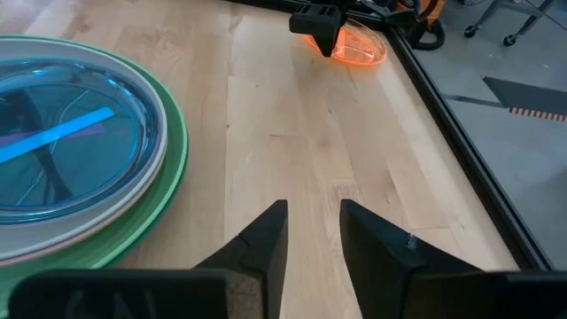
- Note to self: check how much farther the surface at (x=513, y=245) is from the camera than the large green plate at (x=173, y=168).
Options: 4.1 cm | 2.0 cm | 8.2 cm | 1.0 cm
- 8.2 cm
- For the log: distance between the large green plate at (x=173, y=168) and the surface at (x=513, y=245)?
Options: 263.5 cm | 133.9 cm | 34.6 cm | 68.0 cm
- 34.6 cm
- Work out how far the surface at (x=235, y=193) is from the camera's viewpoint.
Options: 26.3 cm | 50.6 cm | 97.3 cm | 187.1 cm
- 26.3 cm
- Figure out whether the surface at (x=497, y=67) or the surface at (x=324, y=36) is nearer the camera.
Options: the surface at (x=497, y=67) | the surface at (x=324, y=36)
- the surface at (x=324, y=36)
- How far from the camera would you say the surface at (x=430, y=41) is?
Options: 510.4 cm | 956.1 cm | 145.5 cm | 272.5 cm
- 272.5 cm
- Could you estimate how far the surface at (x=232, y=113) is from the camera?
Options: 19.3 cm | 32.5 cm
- 32.5 cm
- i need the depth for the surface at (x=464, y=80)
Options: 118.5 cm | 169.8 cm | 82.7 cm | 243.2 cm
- 243.2 cm
